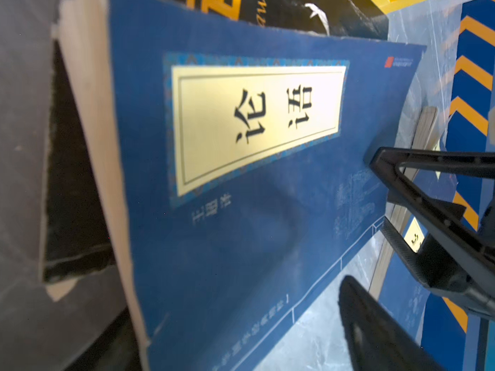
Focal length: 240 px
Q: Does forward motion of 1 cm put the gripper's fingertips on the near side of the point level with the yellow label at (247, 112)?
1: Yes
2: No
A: 1
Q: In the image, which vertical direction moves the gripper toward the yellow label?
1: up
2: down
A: 1
